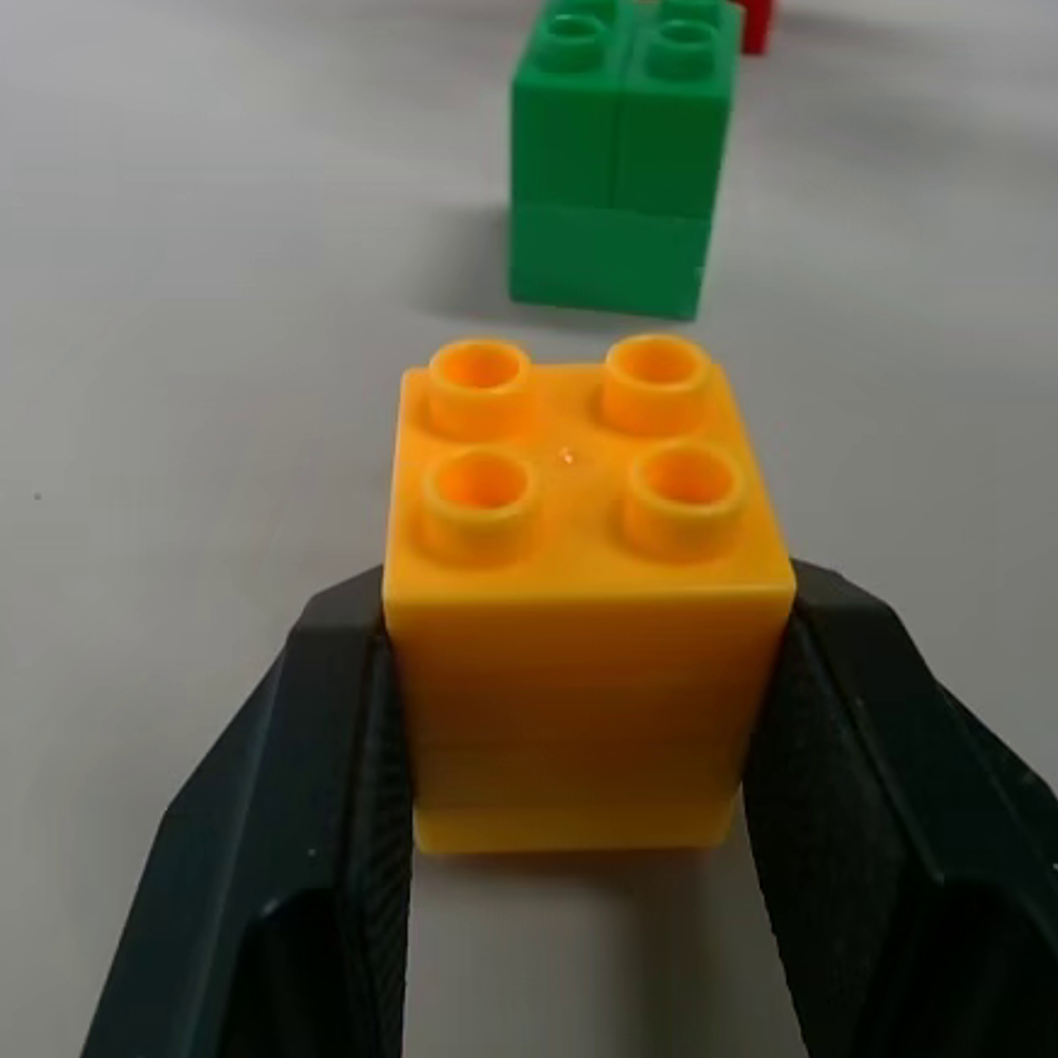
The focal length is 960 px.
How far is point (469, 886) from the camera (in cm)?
8.6
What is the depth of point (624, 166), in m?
0.134
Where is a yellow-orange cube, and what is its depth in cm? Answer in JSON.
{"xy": [586, 593], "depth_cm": 7.5}
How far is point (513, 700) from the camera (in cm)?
8.2
